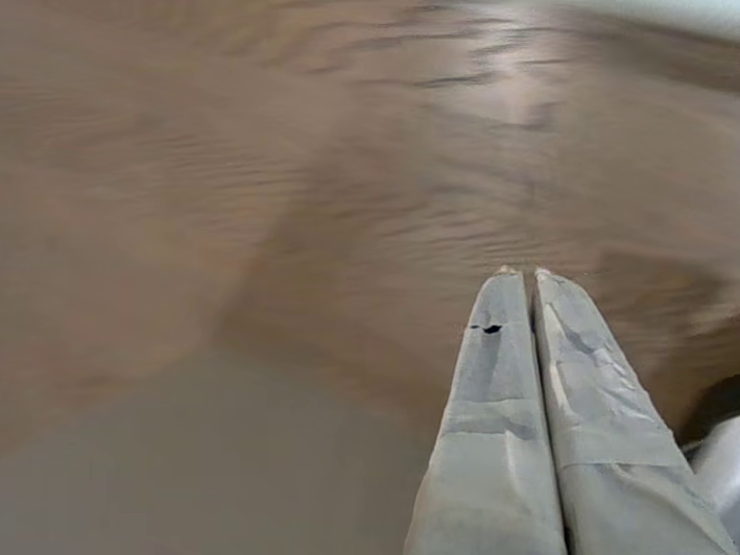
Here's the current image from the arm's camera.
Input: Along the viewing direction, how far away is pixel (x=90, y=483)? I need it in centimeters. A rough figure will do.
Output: 94 centimeters, roughly.
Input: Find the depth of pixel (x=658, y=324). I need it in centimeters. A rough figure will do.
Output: Estimated at 88 centimeters.
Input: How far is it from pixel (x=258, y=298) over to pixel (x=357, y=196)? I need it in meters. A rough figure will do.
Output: Looks like 0.28 meters.
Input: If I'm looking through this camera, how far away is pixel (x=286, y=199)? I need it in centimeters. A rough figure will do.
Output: 112 centimeters.
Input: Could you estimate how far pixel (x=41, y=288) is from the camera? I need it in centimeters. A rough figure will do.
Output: It's roughly 148 centimeters from the lens.
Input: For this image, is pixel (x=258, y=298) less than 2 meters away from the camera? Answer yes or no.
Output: Yes.
